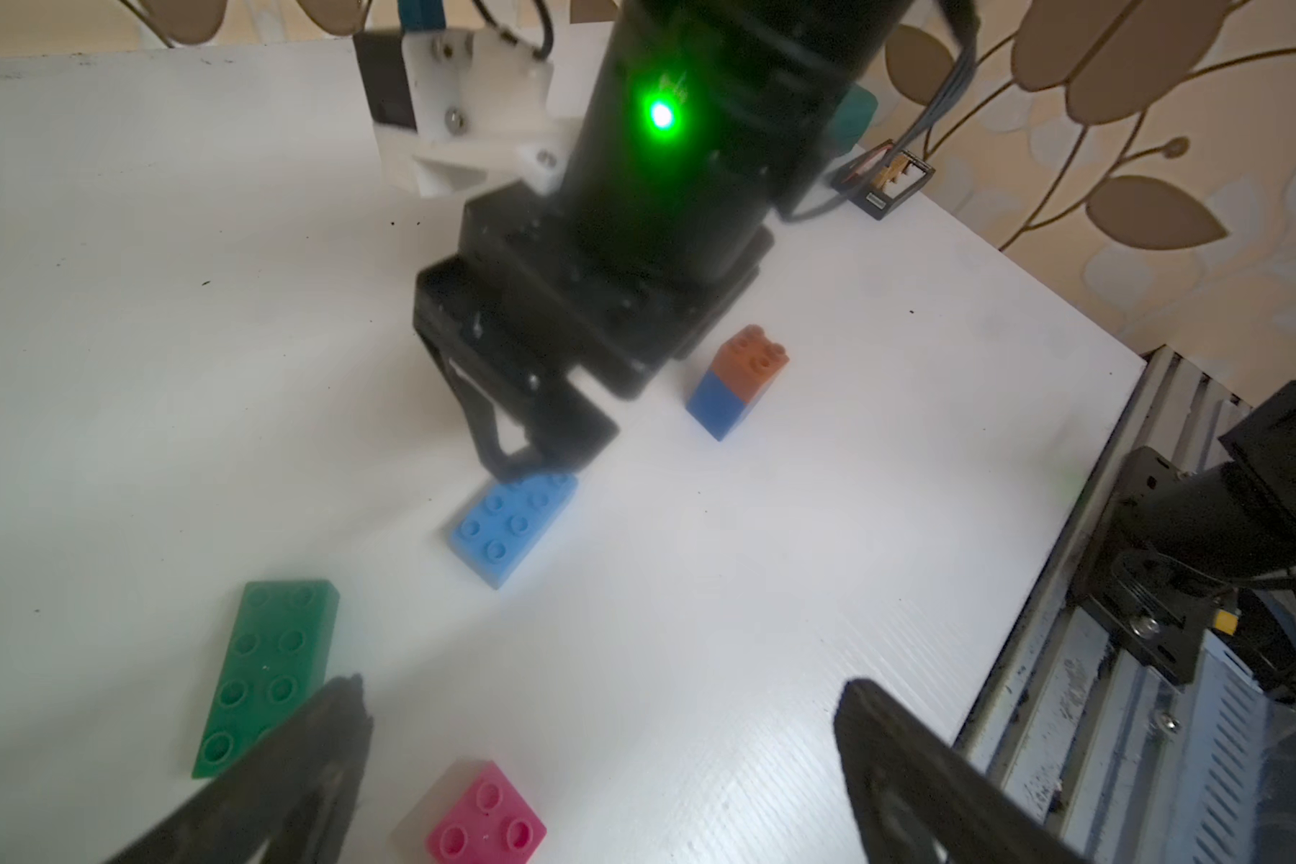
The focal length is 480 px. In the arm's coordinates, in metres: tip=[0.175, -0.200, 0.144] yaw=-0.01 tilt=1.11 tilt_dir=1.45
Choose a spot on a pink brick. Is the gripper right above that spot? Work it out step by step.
Pink brick: at (487, 819)
Spot straight below the gripper: (530, 756)
Offset right in the picture ≈ -0.016 m
Offset up in the picture ≈ -0.019 m
Picture right, in the arm's axes = (cos(yaw), sin(yaw)) = (cos(-0.01), sin(-0.01)) = (1.000, -0.010)
Picture up, in the arm's axes = (-sin(yaw), cos(yaw)) = (0.010, 1.000)
Move = offset right * picture right + offset up * picture up = -0.016 * (1.000, -0.010) + (-0.019) * (0.010, 1.000) = (-0.016, -0.019) m
Goal = tip + move = (0.175, -0.200) + (-0.016, -0.019) = (0.159, -0.219) m
Length of the move = sqrt((-0.016)^2 + (-0.019)^2) = 0.025 m
Lined up (within 0.02 m)? 0.025 >= 0.02, so no
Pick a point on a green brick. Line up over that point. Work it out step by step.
Green brick: at (265, 674)
Spot straight below the gripper: (530, 756)
Offset right in the picture ≈ -0.103 m
Offset up in the picture ≈ 0.022 m
Picture right, in the arm's axes = (cos(yaw), sin(yaw)) = (cos(-0.01), sin(-0.01)) = (1.000, -0.010)
Picture up, in the arm's axes = (-sin(yaw), cos(yaw)) = (0.010, 1.000)
Move = offset right * picture right + offset up * picture up = -0.103 * (1.000, -0.010) + 0.022 * (0.010, 1.000) = (-0.103, 0.023) m
Goal = tip + move = (0.175, -0.200) + (-0.103, 0.023) = (0.072, -0.177) m
Length of the move = sqrt((-0.103)^2 + 0.023^2) = 0.106 m
Lined up to begin with (within 0.02 m)? 0.106 >= 0.02, so no
